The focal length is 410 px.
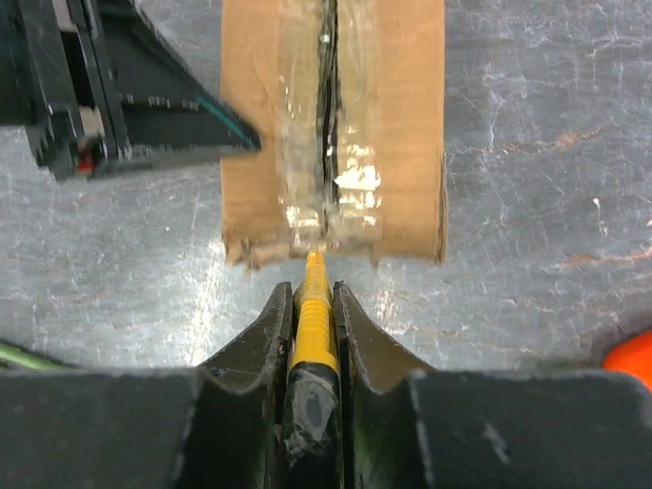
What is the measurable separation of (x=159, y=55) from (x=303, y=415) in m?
0.178

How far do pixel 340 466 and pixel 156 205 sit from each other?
328 mm

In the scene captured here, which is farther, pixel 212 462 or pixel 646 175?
pixel 646 175

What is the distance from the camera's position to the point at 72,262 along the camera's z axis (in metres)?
0.363

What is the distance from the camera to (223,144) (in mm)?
207

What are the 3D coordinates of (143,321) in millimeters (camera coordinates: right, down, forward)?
(-162, 68, 361)

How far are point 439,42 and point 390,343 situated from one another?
169 mm

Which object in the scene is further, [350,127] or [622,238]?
[622,238]

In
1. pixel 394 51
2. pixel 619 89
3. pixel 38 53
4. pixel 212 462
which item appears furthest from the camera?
pixel 619 89

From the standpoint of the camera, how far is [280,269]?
355 mm

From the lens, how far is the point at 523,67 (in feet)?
1.118

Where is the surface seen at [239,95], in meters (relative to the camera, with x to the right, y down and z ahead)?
(-0.047, -0.081, 0.221)

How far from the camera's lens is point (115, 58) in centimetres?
17.4

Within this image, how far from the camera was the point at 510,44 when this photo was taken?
34.1 cm

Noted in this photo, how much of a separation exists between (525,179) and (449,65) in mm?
114

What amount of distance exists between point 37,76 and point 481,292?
1.068 feet

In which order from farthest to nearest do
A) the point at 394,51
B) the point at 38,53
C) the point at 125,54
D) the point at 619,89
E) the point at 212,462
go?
the point at 619,89, the point at 394,51, the point at 125,54, the point at 38,53, the point at 212,462

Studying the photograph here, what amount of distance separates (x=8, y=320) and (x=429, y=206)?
0.387 metres

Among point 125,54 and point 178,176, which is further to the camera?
point 178,176

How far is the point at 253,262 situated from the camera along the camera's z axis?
21.2 cm

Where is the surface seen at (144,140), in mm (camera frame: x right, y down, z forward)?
(-80, -46, 178)

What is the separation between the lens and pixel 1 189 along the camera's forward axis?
0.365 metres

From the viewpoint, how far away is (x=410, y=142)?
0.208 meters
